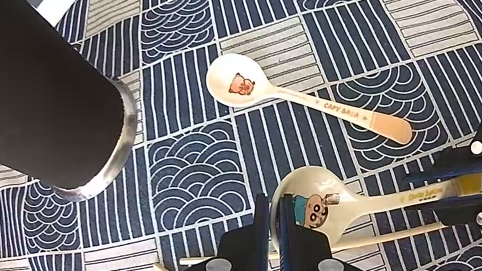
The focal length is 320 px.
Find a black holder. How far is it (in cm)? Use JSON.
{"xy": [2, 87], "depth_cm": 12.9}
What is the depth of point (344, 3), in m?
0.271
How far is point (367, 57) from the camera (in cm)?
24.6
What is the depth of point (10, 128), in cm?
14.5
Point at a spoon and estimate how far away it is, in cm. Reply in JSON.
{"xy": [235, 79], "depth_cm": 25.0}
